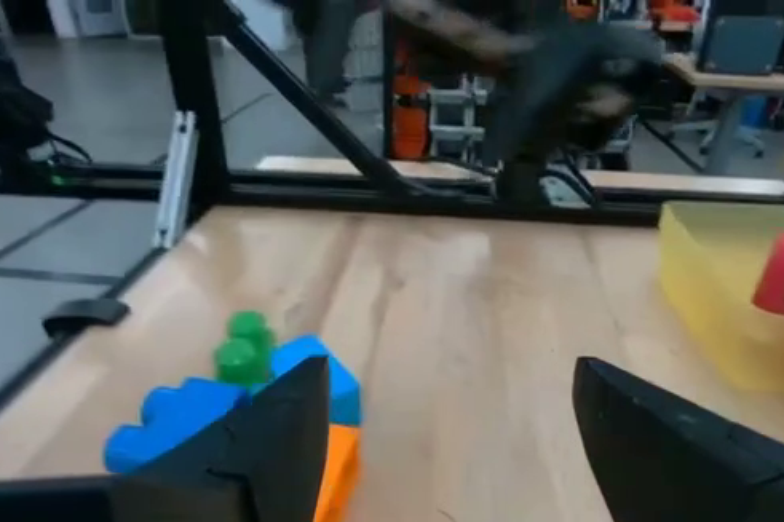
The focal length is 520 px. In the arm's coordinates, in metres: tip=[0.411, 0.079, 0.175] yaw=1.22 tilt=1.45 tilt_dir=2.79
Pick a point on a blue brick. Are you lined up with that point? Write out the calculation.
Blue brick: at (179, 409)
Spot straight below the gripper: below the picture
Gap right in the picture ≈ -0.141 m
Gap up in the picture ≈ 0.138 m
Picture right, in the arm's axes = (cos(yaw), sin(yaw)) = (cos(1.22), sin(1.22)) = (0.344, 0.939)
Picture up, in the arm's axes = (-sin(yaw), cos(yaw)) = (-0.939, 0.344)
Move = gap right · picture right + gap up · picture up = -0.141 · (0.344, 0.939) + 0.138 · (-0.939, 0.344) = (-0.178, -0.085) m
New position = tip + move = (0.411, 0.079) + (-0.178, -0.085) = (0.233, -0.006) m
Length of the move = √((-0.178)² + (-0.085)²) = 0.197 m
Lined up (within 0.02 m)? 0.197 ≥ 0.02, so no
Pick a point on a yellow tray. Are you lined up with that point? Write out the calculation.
Yellow tray: at (773, 351)
Spot straight below the gripper: below the picture
Gap right in the picture ≈ 0.225 m
Gap up in the picture ≈ 0.189 m
Picture right, in the arm's axes = (cos(yaw), sin(yaw)) = (cos(1.22), sin(1.22)) = (0.344, 0.939)
Picture up, in the arm's axes = (-sin(yaw), cos(yaw)) = (-0.939, 0.344)
Move = gap right · picture right + gap up · picture up = 0.225 · (0.344, 0.939) + 0.189 · (-0.939, 0.344) = (-0.100, 0.276) m
New position = tip + move = (0.411, 0.079) + (-0.100, 0.276) = (0.311, 0.355) m
Length of the move = √((-0.100)² + 0.276²) = 0.294 m
Lined up (within 0.02 m)? 0.294 ≥ 0.02, so no
